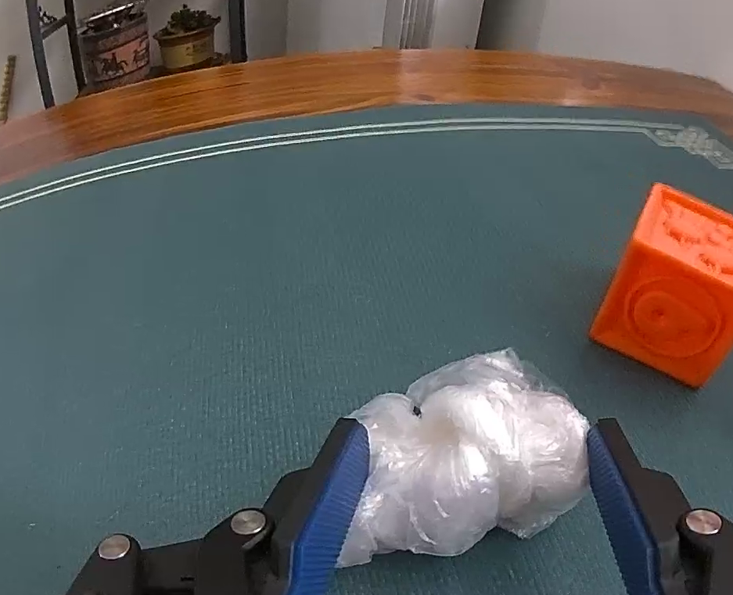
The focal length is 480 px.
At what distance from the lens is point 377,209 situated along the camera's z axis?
9.62 inches

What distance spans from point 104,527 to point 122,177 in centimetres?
22.8

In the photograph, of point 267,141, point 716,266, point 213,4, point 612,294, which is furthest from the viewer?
point 213,4

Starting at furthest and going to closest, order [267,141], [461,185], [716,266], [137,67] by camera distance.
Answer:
1. [137,67]
2. [267,141]
3. [461,185]
4. [716,266]

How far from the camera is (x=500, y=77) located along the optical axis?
416 millimetres

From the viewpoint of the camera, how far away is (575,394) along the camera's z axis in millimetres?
160

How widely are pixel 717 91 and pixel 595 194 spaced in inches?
18.42

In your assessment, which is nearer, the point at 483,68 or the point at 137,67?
the point at 483,68

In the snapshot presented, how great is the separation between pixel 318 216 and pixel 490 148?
131 millimetres

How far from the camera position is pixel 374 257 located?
0.713ft

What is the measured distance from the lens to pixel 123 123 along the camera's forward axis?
35.5cm

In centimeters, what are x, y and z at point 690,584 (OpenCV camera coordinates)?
(4.9, 4.8, 5.4)

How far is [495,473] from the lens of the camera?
0.347ft

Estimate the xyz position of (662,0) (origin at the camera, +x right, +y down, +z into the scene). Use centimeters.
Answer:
(48.0, -53.3, 60.4)

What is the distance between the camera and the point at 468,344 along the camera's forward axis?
18.0 centimetres

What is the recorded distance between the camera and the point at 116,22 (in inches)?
39.15

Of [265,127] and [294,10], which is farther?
[294,10]

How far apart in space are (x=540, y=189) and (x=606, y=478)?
206mm

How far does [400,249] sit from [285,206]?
0.070 metres

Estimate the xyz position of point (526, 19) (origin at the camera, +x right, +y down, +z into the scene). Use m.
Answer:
(0.379, -0.730, 1.052)

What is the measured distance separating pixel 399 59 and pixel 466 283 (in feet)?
1.117

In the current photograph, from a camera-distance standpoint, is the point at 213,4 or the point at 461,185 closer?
the point at 461,185

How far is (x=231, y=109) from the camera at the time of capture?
35.6 centimetres
